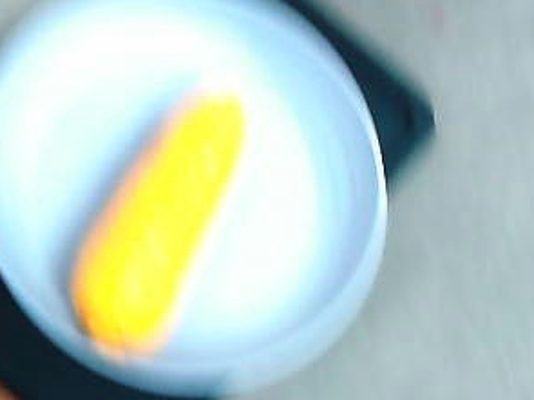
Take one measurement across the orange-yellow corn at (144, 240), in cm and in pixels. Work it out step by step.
True span ≈ 13.5 cm
Endpoints: (103, 345), (202, 96)
Span in pixels = √((202 − 103)² + (345 − 96)²) = 268 px
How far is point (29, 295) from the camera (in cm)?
37.8
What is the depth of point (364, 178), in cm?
42.5
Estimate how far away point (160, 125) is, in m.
0.43
